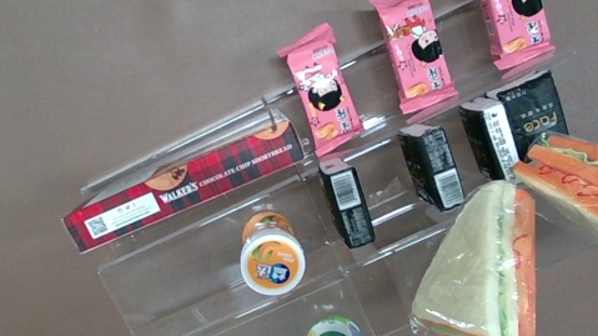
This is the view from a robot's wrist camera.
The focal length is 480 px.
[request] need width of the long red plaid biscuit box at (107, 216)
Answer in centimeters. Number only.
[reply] 4.3
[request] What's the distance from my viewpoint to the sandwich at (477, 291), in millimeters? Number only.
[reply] 343
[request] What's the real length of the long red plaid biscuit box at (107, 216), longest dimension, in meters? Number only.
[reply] 0.236
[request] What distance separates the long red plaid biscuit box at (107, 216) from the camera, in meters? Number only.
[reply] 0.462
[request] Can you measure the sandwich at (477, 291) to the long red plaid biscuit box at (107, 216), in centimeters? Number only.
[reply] 32.4
